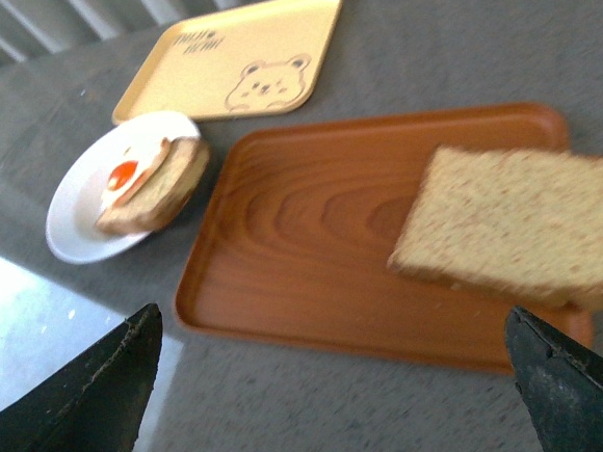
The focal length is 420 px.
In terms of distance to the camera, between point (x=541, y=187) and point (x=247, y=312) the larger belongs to point (x=247, y=312).
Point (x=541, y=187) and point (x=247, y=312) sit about 24 cm from each other.
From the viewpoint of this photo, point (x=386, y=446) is 26 cm away.
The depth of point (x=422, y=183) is 33 cm.
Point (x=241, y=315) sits 34 cm from the camera.
